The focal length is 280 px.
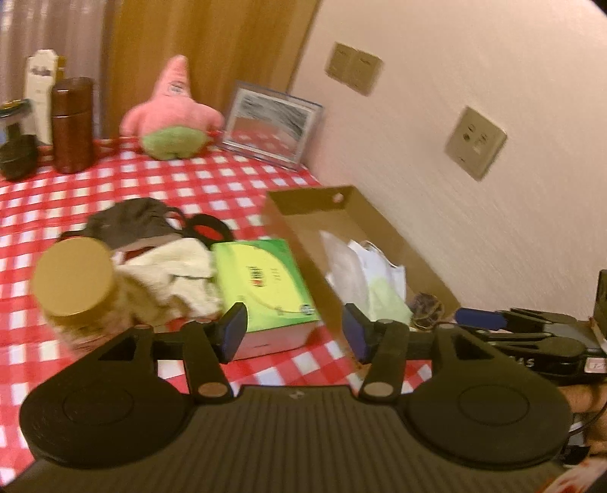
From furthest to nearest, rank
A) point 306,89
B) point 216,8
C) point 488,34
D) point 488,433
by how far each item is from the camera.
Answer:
point 306,89
point 216,8
point 488,34
point 488,433

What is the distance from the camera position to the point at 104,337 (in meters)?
0.212

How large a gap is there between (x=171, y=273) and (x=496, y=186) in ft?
1.532

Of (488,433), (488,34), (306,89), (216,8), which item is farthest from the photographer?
(306,89)

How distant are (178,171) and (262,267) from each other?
1.195 ft

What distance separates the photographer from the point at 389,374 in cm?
6.4

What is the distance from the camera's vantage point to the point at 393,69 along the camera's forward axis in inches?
18.01

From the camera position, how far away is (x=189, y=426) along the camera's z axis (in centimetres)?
4.5

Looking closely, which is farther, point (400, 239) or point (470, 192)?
point (400, 239)

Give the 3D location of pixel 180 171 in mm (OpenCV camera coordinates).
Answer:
(-254, -151, 569)

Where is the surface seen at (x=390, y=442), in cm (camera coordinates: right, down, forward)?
(1.8, 3.8, 4.1)

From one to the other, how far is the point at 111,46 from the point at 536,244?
2.968ft

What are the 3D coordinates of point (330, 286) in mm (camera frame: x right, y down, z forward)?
(45, 60, 371)

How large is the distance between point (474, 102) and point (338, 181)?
14.52 inches

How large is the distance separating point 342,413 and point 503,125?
1.465 feet

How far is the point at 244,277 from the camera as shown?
320mm

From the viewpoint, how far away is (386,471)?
3.4cm

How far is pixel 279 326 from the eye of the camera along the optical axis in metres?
0.289

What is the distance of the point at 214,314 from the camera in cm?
32.1

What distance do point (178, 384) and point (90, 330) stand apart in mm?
130

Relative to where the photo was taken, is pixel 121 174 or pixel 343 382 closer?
pixel 343 382

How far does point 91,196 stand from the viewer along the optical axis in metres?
0.442

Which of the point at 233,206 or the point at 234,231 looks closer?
the point at 234,231
